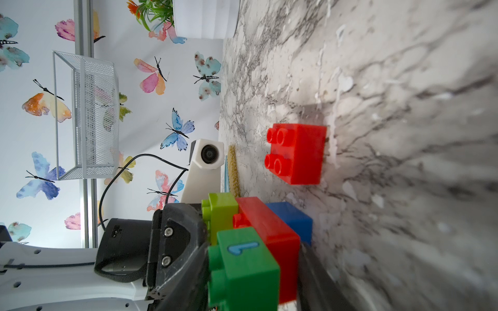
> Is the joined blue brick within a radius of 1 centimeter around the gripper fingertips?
No
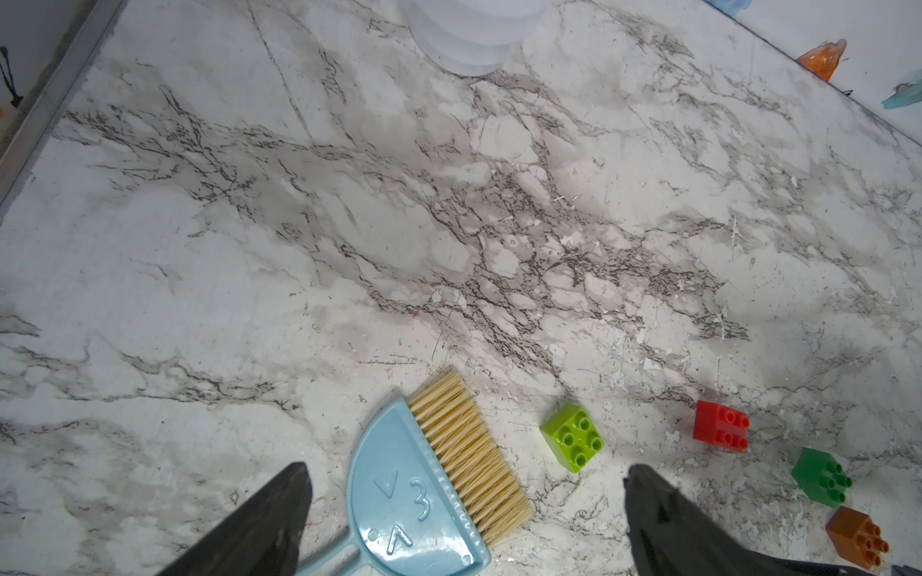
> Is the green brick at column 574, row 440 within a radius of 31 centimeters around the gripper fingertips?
Yes
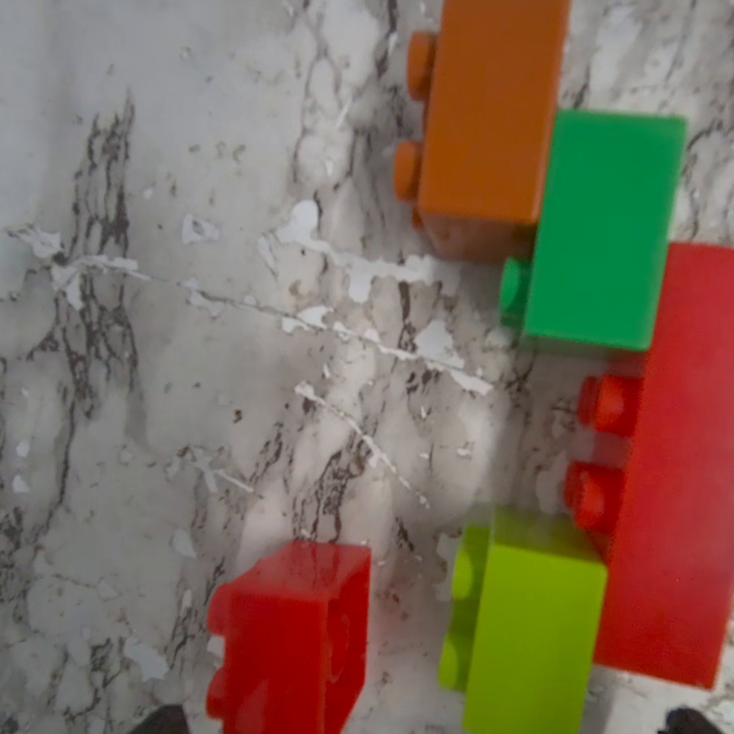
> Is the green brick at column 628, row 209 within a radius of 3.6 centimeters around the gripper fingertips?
No
